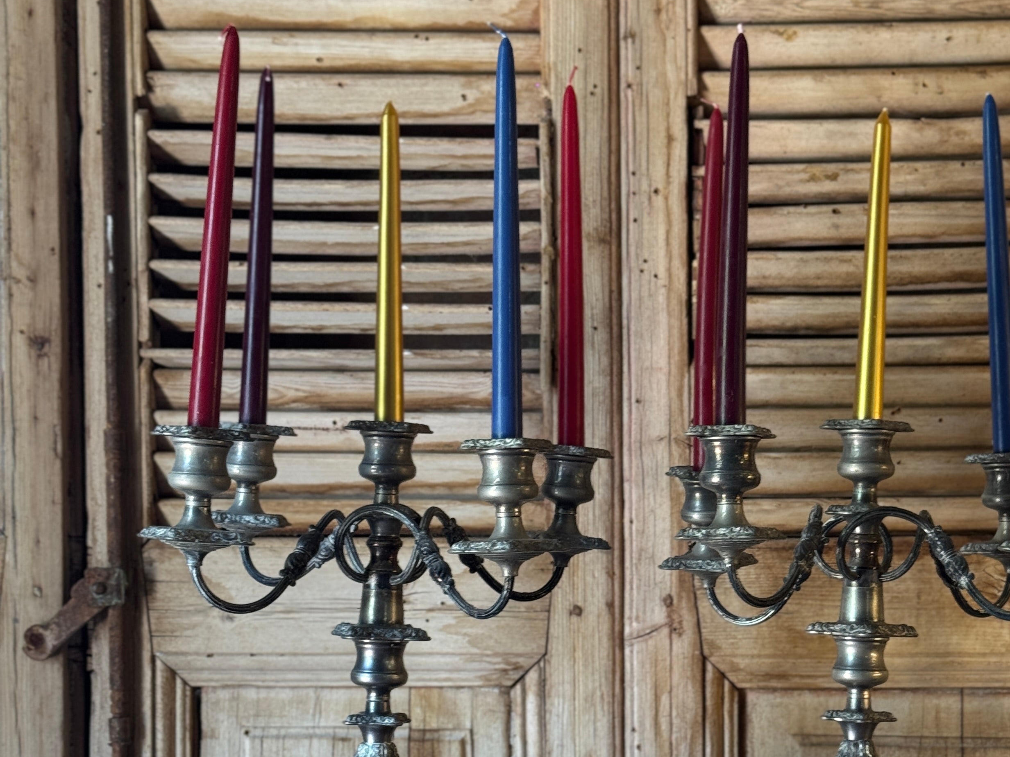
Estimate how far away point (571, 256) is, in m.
1.362
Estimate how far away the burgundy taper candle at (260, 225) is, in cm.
131.1
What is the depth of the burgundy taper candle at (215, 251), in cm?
121.2
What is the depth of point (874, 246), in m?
1.247
